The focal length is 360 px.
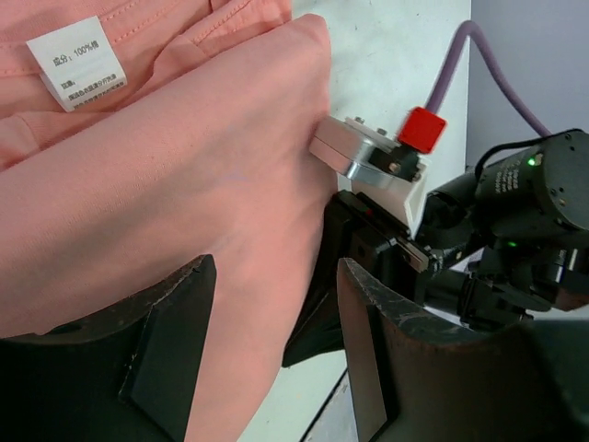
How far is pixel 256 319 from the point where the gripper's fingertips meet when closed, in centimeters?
6.8

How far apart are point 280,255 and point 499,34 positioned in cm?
54.6

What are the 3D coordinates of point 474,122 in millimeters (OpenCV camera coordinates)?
(325, -178, 623)

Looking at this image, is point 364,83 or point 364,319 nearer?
point 364,319

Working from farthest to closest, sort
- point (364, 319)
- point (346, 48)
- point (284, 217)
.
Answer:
point (346, 48)
point (284, 217)
point (364, 319)

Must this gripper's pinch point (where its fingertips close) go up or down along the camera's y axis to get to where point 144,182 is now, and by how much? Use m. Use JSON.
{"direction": "up", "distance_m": 0.032}

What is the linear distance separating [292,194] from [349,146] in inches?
1.74

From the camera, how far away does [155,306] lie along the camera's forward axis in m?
0.091

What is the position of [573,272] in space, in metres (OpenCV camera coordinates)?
(0.198, 0.033, 0.247)

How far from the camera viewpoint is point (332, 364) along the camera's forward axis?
365mm

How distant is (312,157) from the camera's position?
21.9 cm

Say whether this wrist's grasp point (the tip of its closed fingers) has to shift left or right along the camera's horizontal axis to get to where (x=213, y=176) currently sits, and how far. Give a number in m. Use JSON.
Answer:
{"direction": "left", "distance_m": 0.027}

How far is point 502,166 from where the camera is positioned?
22.2cm

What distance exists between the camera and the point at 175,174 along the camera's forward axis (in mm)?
139

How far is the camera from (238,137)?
0.163 meters

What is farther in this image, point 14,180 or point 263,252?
point 263,252

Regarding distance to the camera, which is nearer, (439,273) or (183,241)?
(183,241)

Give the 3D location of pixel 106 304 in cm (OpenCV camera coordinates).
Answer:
(-6.6, 2.9, 13.1)

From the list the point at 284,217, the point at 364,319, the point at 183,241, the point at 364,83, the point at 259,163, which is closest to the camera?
the point at 364,319

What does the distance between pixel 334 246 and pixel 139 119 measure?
148 mm

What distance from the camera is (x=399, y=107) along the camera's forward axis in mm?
375

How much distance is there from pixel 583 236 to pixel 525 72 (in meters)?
0.457

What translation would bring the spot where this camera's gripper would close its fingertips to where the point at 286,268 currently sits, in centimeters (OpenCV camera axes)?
(0.5, 1.0, 7.0)

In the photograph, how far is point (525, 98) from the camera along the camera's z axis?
56.5 cm

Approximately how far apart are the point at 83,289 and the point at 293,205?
0.122 metres

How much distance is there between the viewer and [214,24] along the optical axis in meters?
0.171
